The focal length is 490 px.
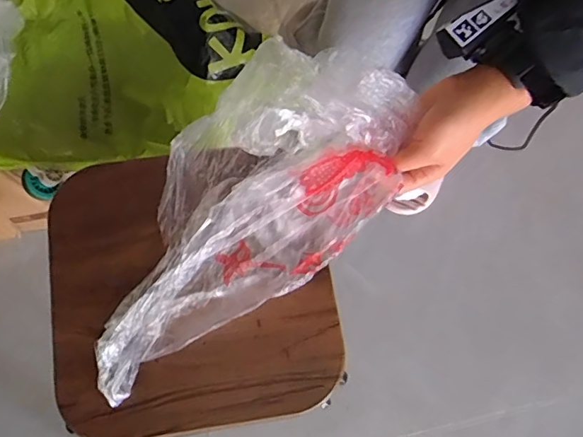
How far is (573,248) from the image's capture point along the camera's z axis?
972mm

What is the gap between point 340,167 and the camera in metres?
0.437

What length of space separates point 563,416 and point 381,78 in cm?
80.4

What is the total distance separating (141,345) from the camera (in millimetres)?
427

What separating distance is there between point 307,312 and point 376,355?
48.0 centimetres

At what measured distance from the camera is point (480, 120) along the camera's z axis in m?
0.417

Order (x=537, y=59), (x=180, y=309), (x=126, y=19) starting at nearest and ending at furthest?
(x=537, y=59) < (x=180, y=309) < (x=126, y=19)

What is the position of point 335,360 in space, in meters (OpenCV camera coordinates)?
(0.040, 0.132, 0.459)

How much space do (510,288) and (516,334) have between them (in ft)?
0.269

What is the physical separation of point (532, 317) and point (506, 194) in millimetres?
238

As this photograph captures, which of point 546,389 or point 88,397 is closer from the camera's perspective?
point 88,397

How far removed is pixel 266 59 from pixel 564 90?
23.9 cm

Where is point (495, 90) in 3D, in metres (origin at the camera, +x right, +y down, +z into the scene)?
(0.165, -0.104, 0.410)

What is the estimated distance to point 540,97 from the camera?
16.04 inches

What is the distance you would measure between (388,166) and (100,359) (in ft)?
0.972

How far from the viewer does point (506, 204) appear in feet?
3.255

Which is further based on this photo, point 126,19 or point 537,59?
point 126,19

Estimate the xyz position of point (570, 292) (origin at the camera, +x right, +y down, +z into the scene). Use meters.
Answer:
(0.517, 0.138, 0.952)

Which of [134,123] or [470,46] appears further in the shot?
[134,123]

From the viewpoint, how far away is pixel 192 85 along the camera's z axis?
0.586 m

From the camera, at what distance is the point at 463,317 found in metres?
0.923

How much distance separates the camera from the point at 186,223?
461mm

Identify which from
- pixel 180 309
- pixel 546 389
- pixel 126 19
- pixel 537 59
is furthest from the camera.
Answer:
pixel 546 389
